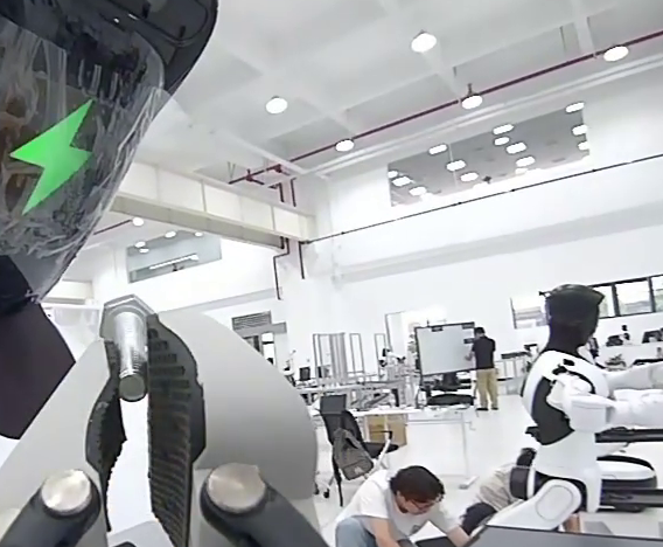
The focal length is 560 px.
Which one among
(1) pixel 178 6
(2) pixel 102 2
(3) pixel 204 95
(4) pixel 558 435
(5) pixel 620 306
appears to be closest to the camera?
(2) pixel 102 2

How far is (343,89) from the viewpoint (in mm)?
5917

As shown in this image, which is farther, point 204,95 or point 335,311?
point 335,311

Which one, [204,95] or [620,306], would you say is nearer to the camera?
[204,95]

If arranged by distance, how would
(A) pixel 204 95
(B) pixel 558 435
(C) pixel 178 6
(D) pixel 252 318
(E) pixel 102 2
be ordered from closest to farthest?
(E) pixel 102 2 < (C) pixel 178 6 < (B) pixel 558 435 < (A) pixel 204 95 < (D) pixel 252 318

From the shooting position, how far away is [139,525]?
0.838ft

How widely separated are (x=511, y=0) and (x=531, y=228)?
103.63 inches

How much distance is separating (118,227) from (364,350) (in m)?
3.331

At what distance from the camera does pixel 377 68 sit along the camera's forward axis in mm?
5667

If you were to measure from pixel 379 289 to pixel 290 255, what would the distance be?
48.87 inches

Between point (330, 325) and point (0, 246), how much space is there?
284.92 inches

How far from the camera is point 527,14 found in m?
5.338

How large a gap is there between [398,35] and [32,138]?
5436 millimetres

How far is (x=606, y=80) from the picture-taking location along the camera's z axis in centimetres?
631.2

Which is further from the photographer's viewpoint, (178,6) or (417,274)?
(417,274)

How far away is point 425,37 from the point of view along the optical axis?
5270 millimetres

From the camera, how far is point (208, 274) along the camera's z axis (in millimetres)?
6896

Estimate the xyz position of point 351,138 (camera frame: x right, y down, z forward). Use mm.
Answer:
(176, -1577, 7092)

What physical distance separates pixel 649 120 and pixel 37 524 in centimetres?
749.6

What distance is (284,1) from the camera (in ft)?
15.007

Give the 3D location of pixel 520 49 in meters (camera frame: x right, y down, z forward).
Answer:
(1.703, -2.077, 6.029)

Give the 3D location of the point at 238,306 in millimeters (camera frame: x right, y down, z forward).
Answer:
(-1185, 400, 6995)

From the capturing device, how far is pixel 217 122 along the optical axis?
19.799ft
